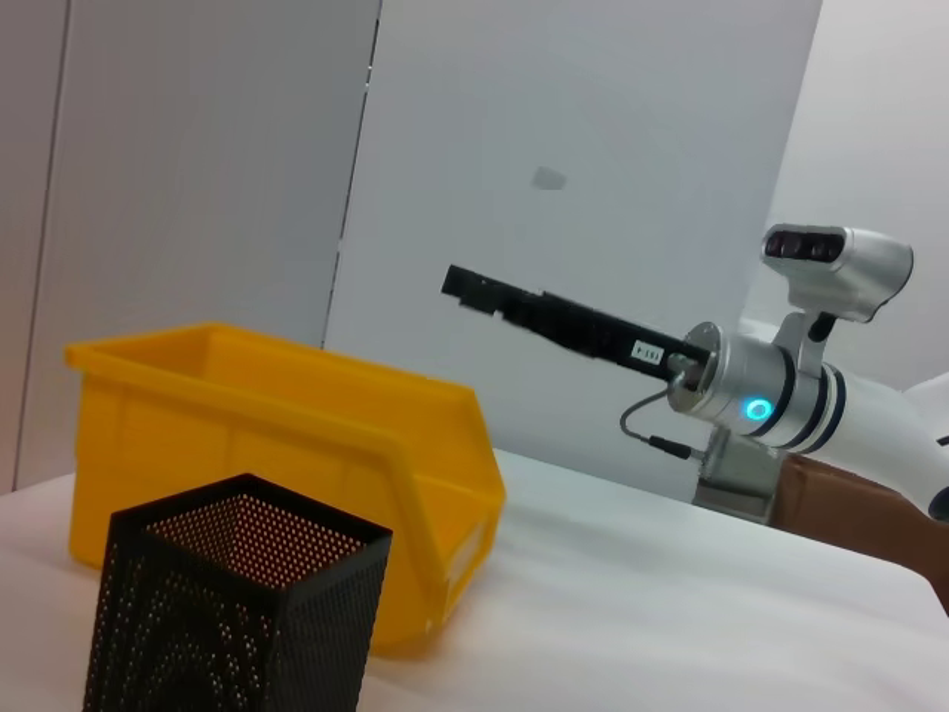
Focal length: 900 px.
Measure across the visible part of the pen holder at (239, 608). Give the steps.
Real size ≈ 9.8 cm
Edge pixels: (98, 593), (381, 593)
Apparent size = 381 - 98 = 283 px
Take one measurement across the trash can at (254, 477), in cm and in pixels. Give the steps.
Real size ≈ 23.9 cm
Edge pixels: (78, 432), (494, 540)
Apparent size = √((494 - 78)² + (540 - 432)²) = 430 px
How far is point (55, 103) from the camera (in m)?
0.521
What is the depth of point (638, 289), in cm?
86.2
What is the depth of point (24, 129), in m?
0.505
